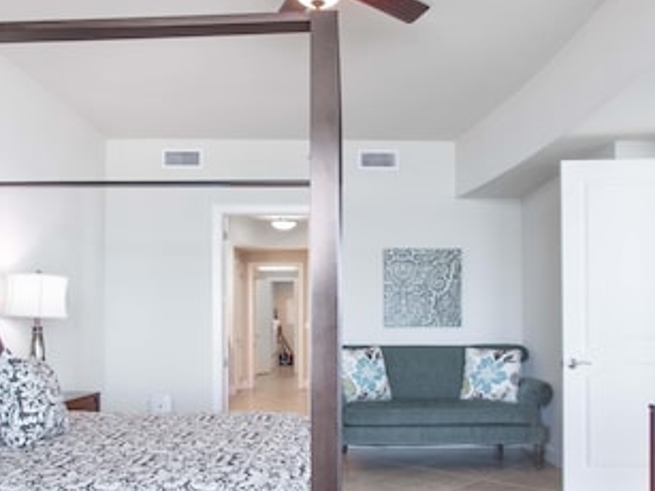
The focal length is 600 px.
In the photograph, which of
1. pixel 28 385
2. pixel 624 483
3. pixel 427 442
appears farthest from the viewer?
pixel 427 442

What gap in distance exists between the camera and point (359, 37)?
3.45 m

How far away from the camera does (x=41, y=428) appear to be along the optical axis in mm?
2178

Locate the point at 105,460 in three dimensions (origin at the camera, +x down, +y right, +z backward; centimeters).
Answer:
(70, -71, -186)

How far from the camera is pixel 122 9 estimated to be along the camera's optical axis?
126 inches

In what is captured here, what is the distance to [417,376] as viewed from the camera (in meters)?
4.92

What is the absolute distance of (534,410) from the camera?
14.2ft

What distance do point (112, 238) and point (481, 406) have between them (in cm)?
340

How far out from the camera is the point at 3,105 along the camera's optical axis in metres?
3.63

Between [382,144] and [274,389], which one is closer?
[382,144]

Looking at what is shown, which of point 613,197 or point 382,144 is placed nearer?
point 613,197

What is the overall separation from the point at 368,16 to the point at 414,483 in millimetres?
2931

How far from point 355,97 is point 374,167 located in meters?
1.14

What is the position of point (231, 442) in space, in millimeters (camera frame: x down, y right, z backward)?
(736, -353, -2141)

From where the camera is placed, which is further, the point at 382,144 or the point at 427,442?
the point at 382,144

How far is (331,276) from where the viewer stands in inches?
55.8

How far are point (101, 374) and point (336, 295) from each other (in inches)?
166

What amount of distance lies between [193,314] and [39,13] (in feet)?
8.74

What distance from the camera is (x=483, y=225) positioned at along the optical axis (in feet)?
17.5

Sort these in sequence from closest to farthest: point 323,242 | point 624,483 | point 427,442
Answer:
point 323,242 < point 624,483 < point 427,442

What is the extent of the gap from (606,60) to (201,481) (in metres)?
2.79

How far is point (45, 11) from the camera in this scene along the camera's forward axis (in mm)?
3188

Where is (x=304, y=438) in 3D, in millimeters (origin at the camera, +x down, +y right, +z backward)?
(759, -90, -2255)
